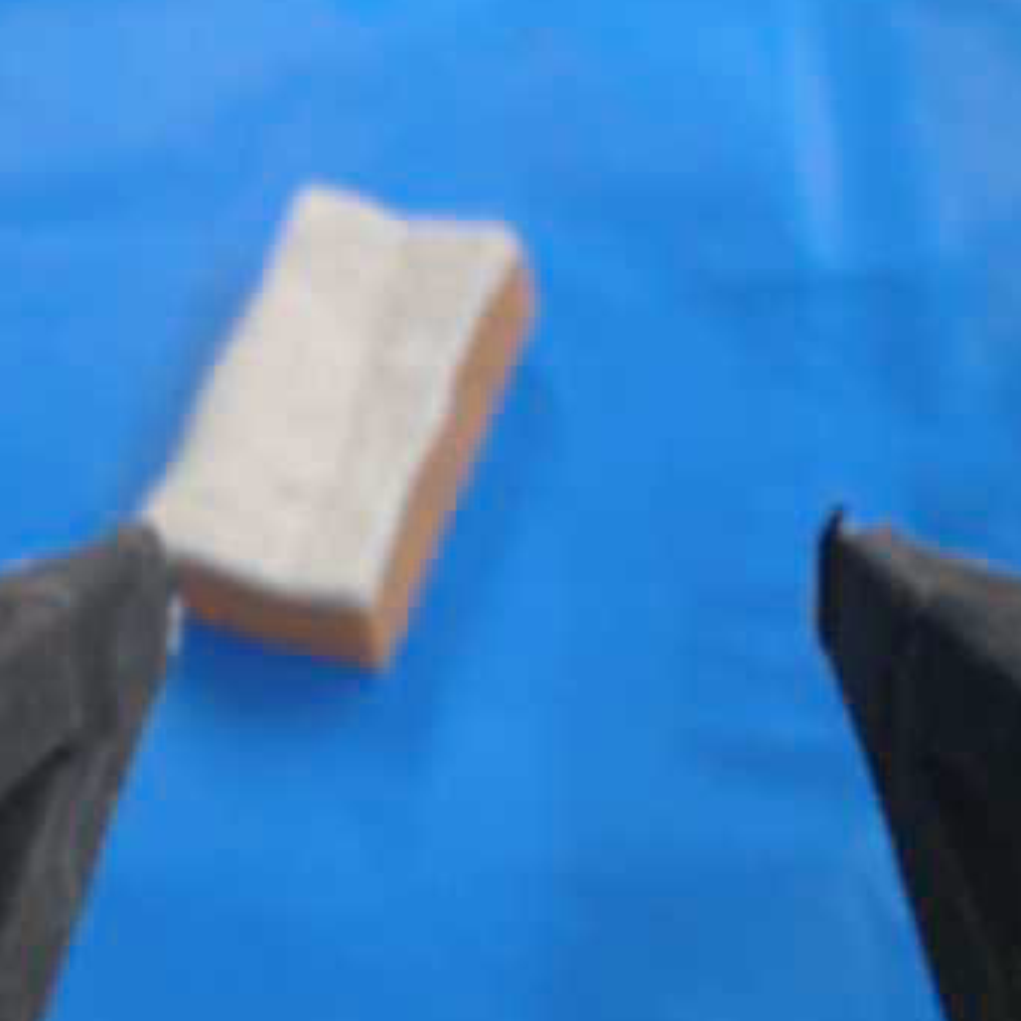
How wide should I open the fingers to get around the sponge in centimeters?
6.2

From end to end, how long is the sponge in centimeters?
10.6

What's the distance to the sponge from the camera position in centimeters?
41.7

